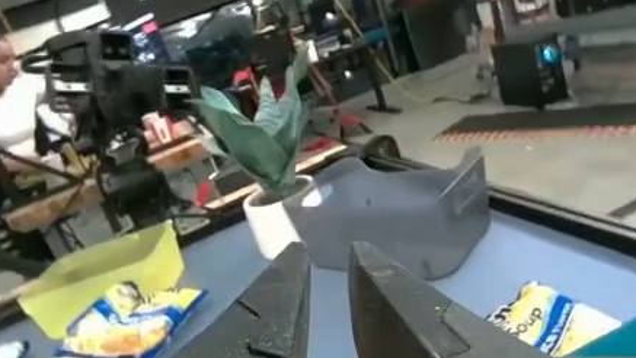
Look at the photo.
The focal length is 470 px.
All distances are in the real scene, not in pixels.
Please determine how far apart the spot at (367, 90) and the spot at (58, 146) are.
120.7 in

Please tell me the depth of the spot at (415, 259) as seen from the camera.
17.5 in

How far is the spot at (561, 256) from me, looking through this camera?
16.2 in

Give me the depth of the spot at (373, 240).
18.3 in

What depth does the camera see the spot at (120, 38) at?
23.4 in

